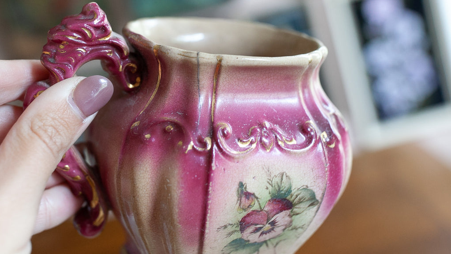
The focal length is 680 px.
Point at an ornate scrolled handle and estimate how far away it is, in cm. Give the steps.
Pixel: (64, 66)
Edge pixels: (87, 4), (87, 236)
Size in the image = 236 − 4 = 232 px
Physical size ≈ 7.8 cm
Depth = focal length × physical size ÷ size in the image = 680 × 7.8 ÷ 232 = 22.9 cm
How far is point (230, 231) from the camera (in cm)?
22.5
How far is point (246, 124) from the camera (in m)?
0.222
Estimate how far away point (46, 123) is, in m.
0.212
